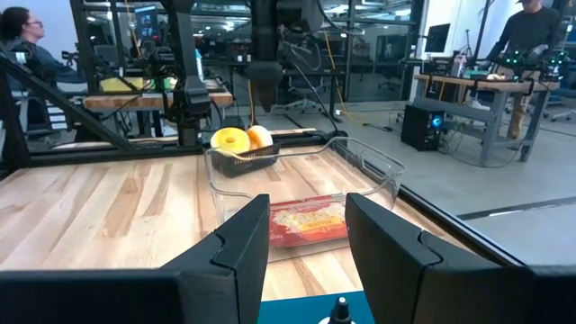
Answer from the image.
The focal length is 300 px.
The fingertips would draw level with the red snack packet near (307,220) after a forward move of 259 mm.
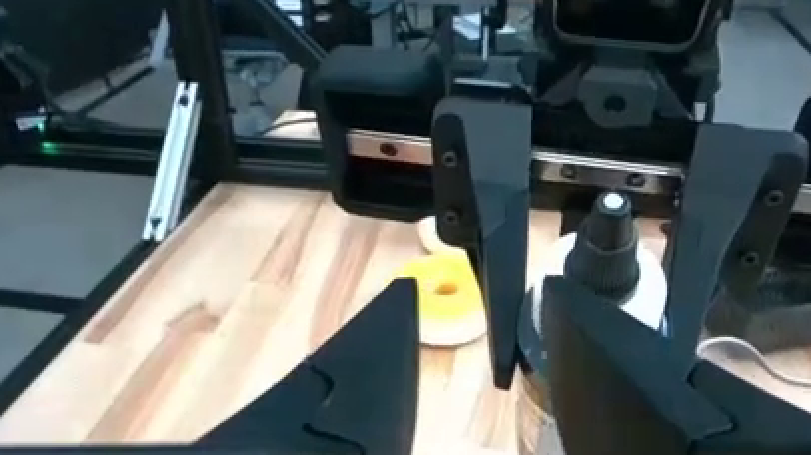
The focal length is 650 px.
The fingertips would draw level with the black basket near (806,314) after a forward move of 280 mm.
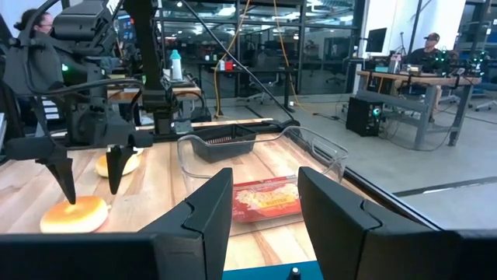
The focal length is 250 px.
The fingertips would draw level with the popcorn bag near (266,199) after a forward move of 253 mm.
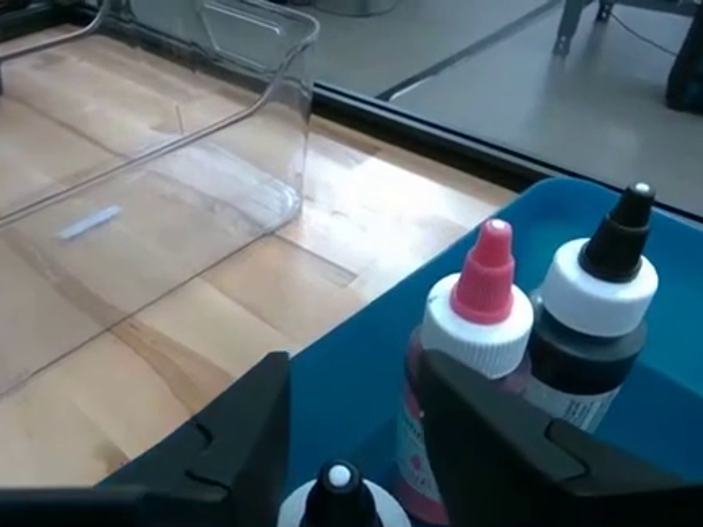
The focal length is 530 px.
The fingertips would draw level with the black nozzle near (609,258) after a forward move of 36 mm.
